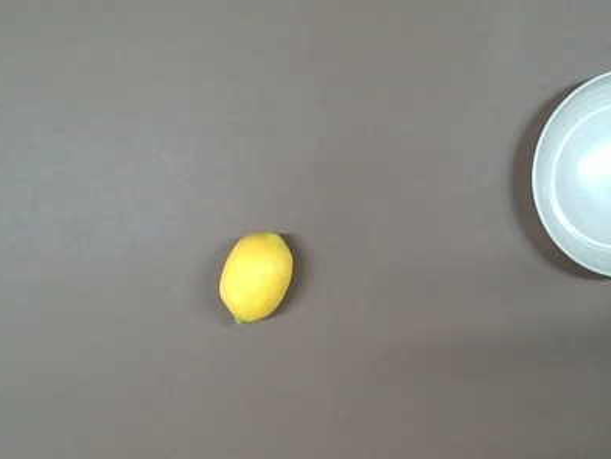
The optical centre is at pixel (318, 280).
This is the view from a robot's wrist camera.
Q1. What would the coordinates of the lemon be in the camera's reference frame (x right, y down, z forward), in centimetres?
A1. -5.6, -0.7, 54.7

